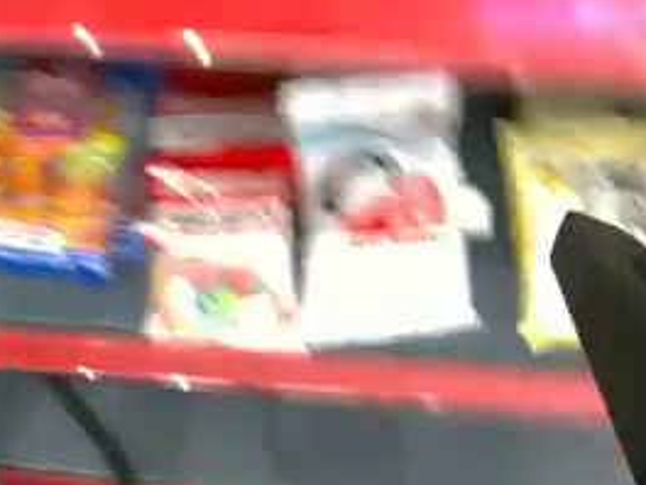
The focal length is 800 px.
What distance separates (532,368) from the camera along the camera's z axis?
66.9cm

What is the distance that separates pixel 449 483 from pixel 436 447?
0.045 meters

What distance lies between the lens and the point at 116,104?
693 millimetres

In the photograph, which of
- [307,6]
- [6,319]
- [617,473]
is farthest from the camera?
[617,473]

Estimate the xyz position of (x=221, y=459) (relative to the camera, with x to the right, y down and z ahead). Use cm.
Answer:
(-12.7, 26.9, 98.6)

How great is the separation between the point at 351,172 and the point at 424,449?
0.482 meters

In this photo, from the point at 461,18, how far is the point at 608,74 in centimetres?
5.8

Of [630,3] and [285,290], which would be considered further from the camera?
[285,290]

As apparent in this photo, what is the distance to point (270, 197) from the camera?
653mm

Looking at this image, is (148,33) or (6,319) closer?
(148,33)

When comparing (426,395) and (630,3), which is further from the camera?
(426,395)

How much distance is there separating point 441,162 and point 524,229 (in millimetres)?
88

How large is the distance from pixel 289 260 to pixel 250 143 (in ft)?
0.353

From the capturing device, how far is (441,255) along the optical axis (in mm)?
668

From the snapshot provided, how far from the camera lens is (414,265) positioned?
66.3cm

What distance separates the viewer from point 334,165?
67.2 centimetres

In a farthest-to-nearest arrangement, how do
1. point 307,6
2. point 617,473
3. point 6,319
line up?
1. point 617,473
2. point 6,319
3. point 307,6

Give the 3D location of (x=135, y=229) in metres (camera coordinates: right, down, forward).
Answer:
(-0.158, -0.011, 0.665)

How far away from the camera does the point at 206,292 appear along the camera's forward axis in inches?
25.32

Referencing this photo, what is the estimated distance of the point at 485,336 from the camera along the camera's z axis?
67.0 centimetres

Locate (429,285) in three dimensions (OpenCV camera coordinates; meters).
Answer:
(0.081, 0.035, 0.663)

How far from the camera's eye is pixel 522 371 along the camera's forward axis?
668 mm

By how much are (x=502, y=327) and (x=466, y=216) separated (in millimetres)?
93
